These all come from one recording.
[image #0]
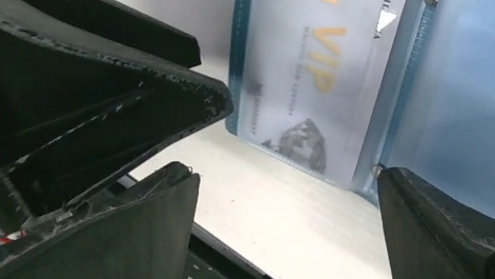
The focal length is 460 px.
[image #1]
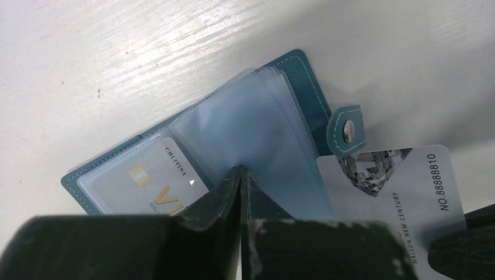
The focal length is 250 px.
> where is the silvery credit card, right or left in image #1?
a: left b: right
a
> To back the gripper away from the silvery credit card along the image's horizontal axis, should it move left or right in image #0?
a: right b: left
b
